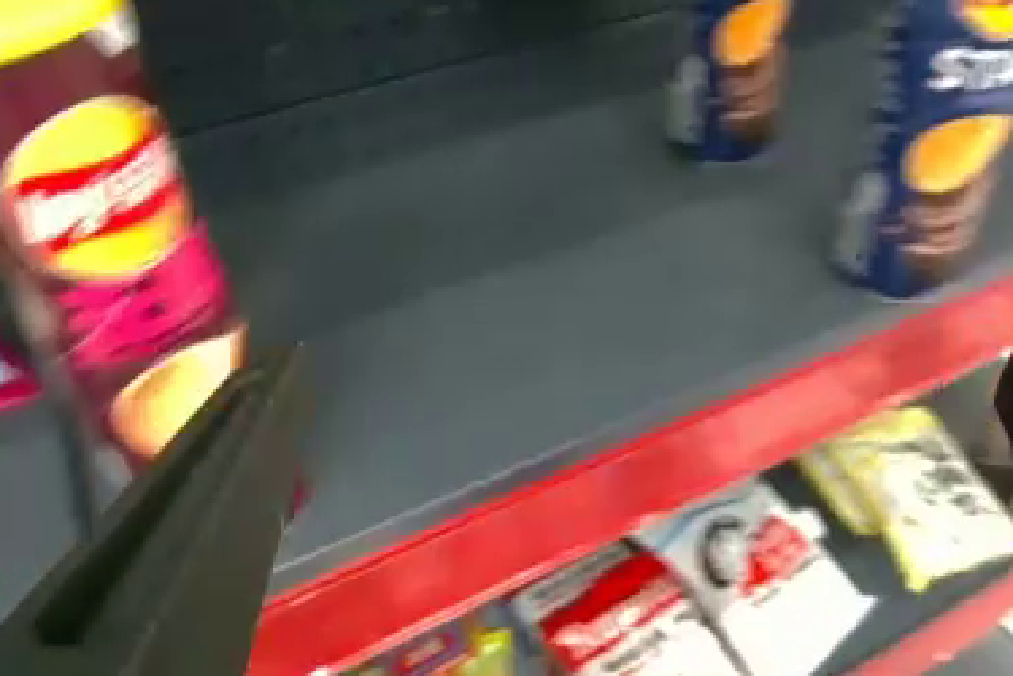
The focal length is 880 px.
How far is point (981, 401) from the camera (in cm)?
94.0
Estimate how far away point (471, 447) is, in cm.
37.5
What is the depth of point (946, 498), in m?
0.85
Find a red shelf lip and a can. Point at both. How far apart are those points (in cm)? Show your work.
Red shelf lip: at (401, 590), depth ≈ 34.3 cm
Can: at (725, 90), depth ≈ 51.3 cm
Difference in the image plane ≈ 30.1 cm
Depth difference = 51.3 - 34.3 = 17.0 cm
Total distance = √(difference in the image plane² + depth difference²) = √(30.1² + 17.0²) = 34.6 cm
